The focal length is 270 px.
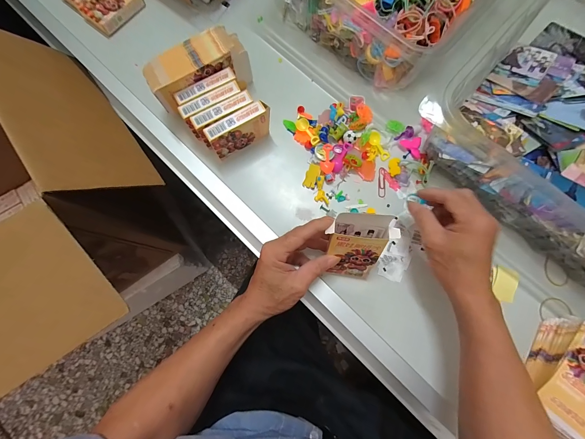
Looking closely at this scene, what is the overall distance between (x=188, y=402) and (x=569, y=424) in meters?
0.439

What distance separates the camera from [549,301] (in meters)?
0.387

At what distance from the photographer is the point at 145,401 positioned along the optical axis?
297 mm

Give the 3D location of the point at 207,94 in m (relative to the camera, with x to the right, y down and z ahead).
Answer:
(-0.122, -0.179, 0.386)

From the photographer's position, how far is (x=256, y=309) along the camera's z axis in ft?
1.090

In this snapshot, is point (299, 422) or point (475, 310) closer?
point (475, 310)

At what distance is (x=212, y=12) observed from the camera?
501mm

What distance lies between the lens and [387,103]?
46.0 centimetres

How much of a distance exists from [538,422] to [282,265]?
283 mm

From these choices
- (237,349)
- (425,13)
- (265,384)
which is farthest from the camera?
(265,384)

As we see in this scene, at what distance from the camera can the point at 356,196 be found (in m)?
0.420

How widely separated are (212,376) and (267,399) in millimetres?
178

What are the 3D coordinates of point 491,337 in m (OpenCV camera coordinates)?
(0.205, 0.122, 0.278)

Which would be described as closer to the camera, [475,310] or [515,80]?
[475,310]

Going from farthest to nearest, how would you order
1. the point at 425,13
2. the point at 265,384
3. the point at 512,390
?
the point at 265,384
the point at 425,13
the point at 512,390

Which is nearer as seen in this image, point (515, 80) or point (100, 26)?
point (515, 80)

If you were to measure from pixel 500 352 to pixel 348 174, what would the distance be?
0.933 ft

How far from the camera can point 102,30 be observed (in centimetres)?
47.6

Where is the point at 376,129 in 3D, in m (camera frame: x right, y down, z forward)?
(0.138, -0.147, 0.442)

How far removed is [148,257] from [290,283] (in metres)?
0.505

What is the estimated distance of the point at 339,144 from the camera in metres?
0.435

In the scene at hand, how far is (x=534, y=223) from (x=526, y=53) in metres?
0.292

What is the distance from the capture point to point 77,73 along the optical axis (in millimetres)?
485
